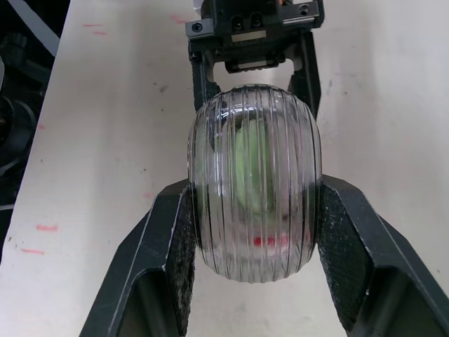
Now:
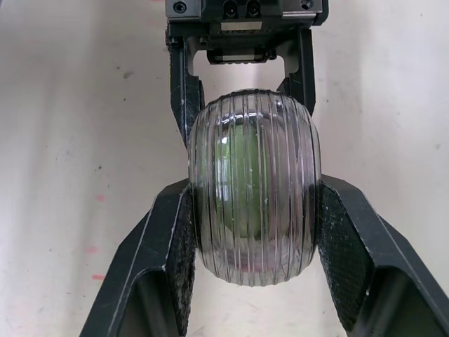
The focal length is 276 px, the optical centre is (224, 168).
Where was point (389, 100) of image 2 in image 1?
[406, 85]
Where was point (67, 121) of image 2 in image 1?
[116, 133]
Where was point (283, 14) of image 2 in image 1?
[284, 21]
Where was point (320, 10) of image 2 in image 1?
[318, 14]
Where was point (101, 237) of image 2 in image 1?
hidden
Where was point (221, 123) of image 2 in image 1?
moved
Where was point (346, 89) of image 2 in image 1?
[363, 80]
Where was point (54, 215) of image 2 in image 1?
[109, 212]
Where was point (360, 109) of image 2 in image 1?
[377, 97]
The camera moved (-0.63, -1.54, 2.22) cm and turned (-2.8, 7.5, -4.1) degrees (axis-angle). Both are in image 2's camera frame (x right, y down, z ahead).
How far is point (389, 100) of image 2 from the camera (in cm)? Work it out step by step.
Same point in image 1: (406, 85)
Lens distortion: small
Without the rotation = (406, 85) rotated by (2.8, -7.5, 4.1) degrees = (366, 88)
Disparity in x = 366 - 389 = -23 px
Pixels from centre = 366 - 224 = 142 px
Depth = (focal length × move right - pixels from centre × move ahead) / disparity = (276 × (-0.63) - 142 × 2.22) / (-23) = (-173.88 - 315.24) / (-23) = -489.12 / (-23) = 21.3 cm
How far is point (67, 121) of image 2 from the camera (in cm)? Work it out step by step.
Same point in image 1: (116, 133)
Lens distortion: small
Without the rotation = (116, 133) rotated by (2.8, -7.5, 4.1) degrees = (74, 107)
Disparity in y = 107 - 121 = -14 px
Pixels from centre = 107 - 168 = -61 px
Depth = (focal length × move down - pixels from centre × move ahead) / disparity = (276 × (-1.54) - (-61) × 2.22) / (-14) = (-425.04 - (-135.42)) / (-14) = -289.62 / (-14) = 20.7 cm
